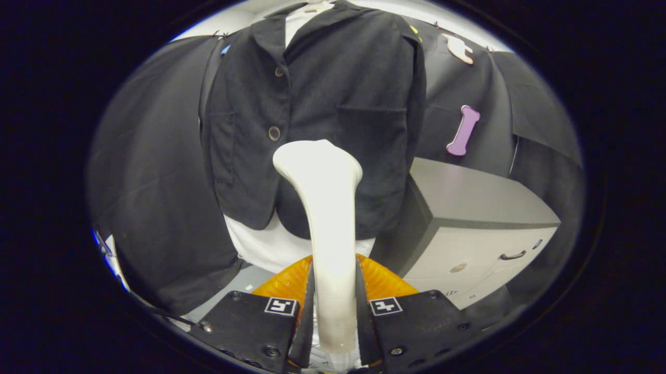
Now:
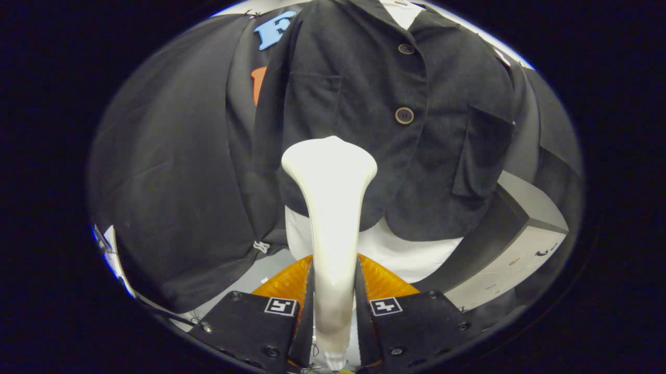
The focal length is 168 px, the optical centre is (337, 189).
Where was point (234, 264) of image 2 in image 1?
[221, 273]
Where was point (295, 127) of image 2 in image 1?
[216, 155]
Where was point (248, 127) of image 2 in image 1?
hidden
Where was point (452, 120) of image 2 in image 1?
[319, 125]
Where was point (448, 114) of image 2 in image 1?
[314, 120]
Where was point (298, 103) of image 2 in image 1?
[215, 137]
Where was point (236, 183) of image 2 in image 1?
[215, 197]
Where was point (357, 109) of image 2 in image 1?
[244, 136]
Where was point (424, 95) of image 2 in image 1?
[287, 111]
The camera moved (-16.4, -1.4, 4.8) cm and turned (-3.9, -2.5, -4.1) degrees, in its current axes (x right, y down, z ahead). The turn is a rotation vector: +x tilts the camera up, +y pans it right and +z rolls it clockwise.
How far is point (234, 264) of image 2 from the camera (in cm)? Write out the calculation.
Same point in image 1: (221, 273)
Lens distortion: too large to triangulate
Depth: about 101.1 cm
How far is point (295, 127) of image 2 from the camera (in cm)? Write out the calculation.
Same point in image 1: (216, 155)
Lens distortion: too large to triangulate
Depth: about 21.5 cm
